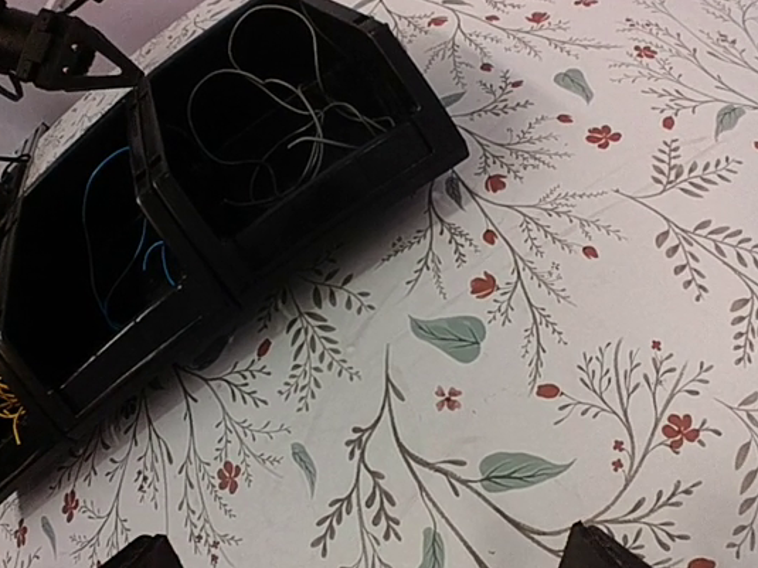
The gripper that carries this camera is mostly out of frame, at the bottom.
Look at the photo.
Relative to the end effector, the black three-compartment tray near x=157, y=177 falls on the left.
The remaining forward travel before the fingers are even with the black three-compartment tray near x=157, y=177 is 133 millimetres.
